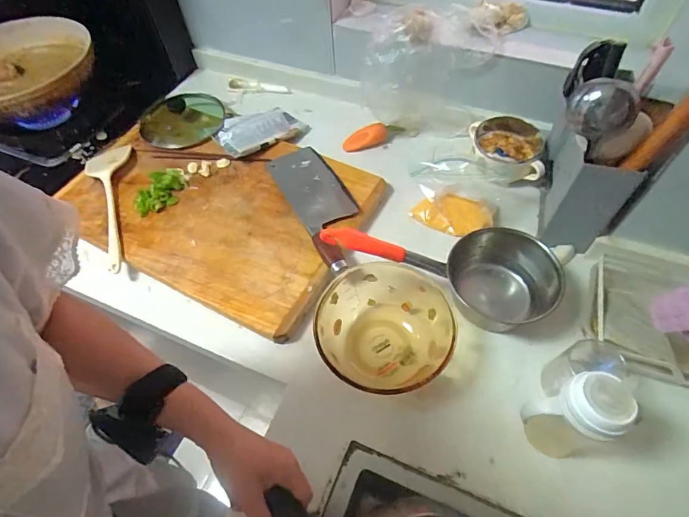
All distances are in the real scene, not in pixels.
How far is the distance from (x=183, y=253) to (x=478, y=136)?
564 mm

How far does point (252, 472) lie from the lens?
39.1 cm

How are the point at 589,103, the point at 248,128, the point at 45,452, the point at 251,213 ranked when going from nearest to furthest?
the point at 45,452 < the point at 589,103 < the point at 251,213 < the point at 248,128

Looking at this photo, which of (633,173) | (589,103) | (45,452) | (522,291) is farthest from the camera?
(522,291)

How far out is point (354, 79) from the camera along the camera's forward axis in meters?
0.856

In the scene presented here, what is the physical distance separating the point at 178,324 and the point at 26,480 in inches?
16.57

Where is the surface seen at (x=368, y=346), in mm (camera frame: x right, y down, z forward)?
(35, 126, 587)

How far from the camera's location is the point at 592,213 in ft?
1.961

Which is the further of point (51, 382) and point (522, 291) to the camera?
point (522, 291)

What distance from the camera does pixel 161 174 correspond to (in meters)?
0.751

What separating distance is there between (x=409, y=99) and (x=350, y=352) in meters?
0.493

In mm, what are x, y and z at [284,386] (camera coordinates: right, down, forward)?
(-85, 181, 578)

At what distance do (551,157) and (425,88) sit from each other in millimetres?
260

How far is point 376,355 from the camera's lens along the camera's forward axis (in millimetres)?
580

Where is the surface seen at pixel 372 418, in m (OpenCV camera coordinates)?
(0.037, 0.211, 0.540)

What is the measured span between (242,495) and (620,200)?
597 mm

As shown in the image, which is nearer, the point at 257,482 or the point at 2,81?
the point at 257,482

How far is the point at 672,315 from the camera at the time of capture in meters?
0.426

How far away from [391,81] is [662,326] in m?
0.559

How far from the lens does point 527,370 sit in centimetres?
57.7

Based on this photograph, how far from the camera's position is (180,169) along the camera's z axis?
29.83 inches

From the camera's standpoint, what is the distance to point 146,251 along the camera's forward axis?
2.202 ft

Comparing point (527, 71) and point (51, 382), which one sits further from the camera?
point (527, 71)
